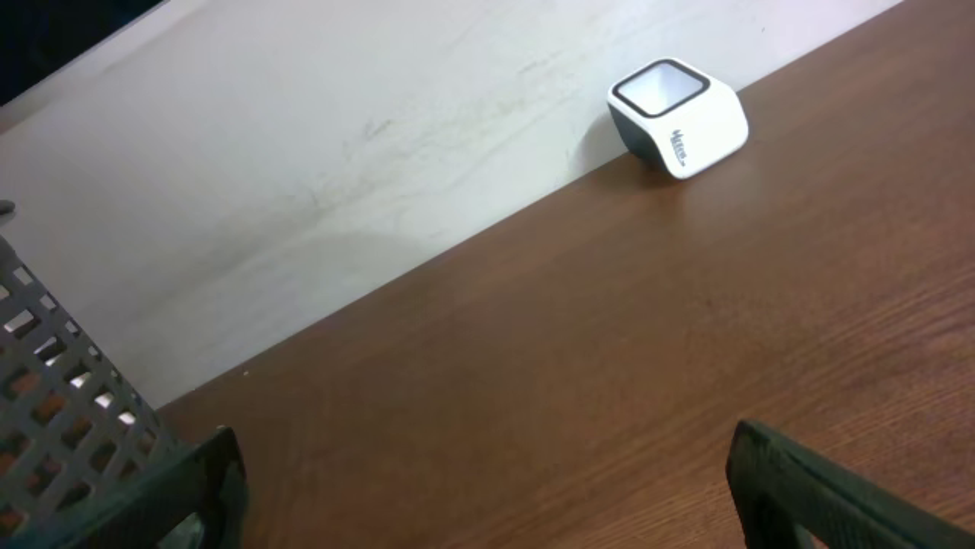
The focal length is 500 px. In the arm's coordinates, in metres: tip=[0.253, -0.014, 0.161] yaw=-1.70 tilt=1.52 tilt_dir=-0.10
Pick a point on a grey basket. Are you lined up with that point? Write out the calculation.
Grey basket: pixel (83, 432)
Where the gripper would land if lowered straight down: below the picture
Error right in the picture ~ -0.310 m
Error up in the picture ~ 0.157 m
Picture right, in the arm's axes = (cos(yaw), sin(yaw)) = (cos(-1.70), sin(-1.70)) = (-0.129, -0.992)
Picture up, in the arm's axes = (-sin(yaw), cos(yaw)) = (0.992, -0.129)
Move = error right * picture right + error up * picture up = -0.310 * (-0.129, -0.992) + 0.157 * (0.992, -0.129) = (0.196, 0.287) m
New position = tip + move = (0.253, -0.014) + (0.196, 0.287) = (0.449, 0.273) m
Length of the move = sqrt(0.196**2 + 0.287**2) = 0.348 m
Lined up (within 0.02 m)? 0.348 >= 0.02, so no
